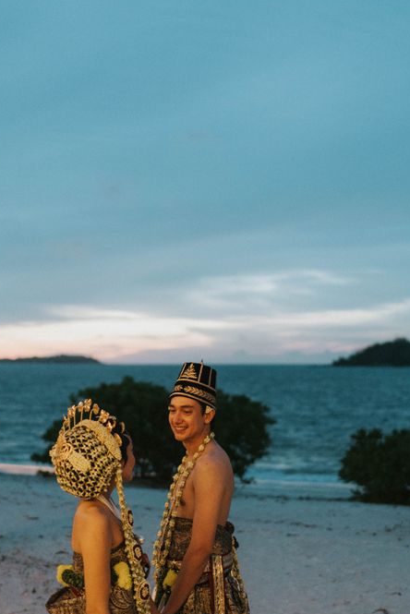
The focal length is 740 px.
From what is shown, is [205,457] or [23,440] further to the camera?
[23,440]

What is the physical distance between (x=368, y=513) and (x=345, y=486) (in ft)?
31.9

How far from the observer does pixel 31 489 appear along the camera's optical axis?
1416 cm

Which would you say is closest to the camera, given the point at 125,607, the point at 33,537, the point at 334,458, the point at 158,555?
the point at 125,607

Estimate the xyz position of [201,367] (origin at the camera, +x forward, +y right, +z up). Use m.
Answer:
(3.49, -0.01, -0.28)

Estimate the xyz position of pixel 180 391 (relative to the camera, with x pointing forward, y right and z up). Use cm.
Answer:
(352, -11, -39)

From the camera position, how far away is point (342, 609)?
7.38 metres

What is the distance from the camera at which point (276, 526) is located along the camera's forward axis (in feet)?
36.9

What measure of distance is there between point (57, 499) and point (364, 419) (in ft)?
186

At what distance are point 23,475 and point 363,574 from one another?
1045cm

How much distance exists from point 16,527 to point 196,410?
8035 millimetres

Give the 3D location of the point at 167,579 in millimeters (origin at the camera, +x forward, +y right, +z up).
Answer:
(3567, -172, -1265)

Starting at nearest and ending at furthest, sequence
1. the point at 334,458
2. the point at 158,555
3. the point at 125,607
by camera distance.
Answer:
the point at 125,607 → the point at 158,555 → the point at 334,458

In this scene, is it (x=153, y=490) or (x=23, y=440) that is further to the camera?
(x=23, y=440)

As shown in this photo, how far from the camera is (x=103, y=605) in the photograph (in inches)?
113

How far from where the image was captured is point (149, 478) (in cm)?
1706

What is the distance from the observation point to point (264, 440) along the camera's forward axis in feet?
56.5

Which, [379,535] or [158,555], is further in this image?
[379,535]

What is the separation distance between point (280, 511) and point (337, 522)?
1396mm

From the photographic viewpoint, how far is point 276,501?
14008 mm

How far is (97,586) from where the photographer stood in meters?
2.85

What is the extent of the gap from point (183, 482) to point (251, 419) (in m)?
13.7

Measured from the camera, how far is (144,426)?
16.6m
